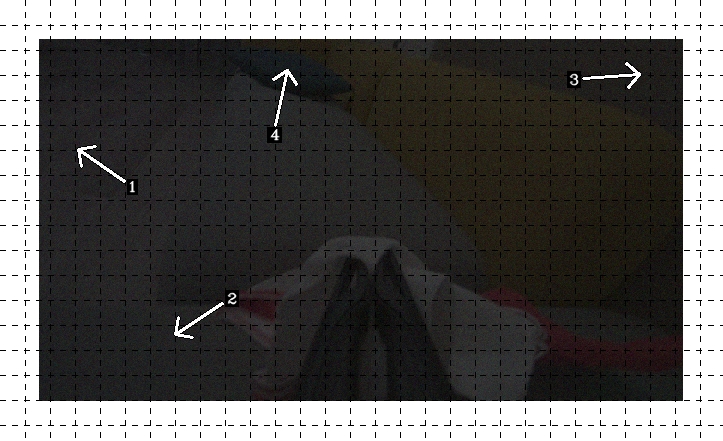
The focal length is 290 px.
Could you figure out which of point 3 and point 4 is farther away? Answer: point 4
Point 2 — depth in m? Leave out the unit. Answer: 0.229
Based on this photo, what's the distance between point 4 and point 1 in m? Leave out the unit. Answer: 0.863
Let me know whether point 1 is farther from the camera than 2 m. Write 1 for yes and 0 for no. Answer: 0
